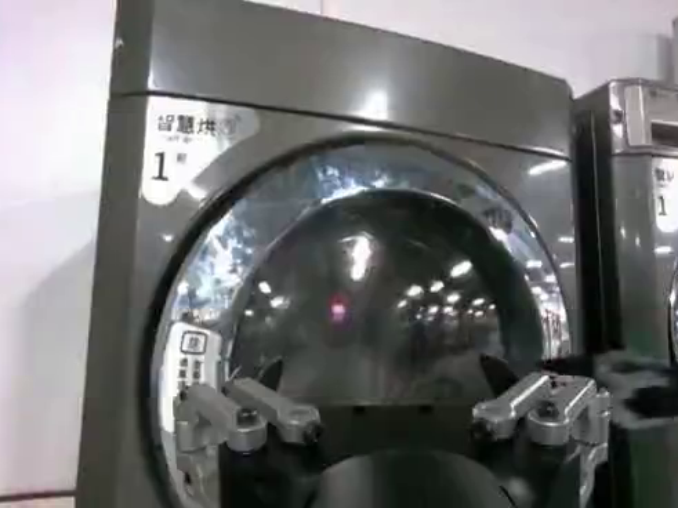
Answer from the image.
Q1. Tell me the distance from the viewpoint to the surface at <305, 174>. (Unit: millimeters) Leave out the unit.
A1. 554

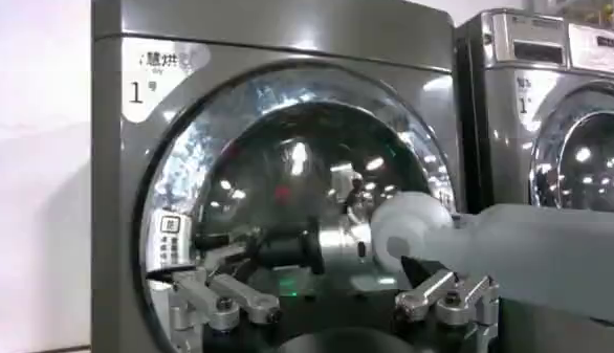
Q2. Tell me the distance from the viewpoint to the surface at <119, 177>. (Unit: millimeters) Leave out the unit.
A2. 484

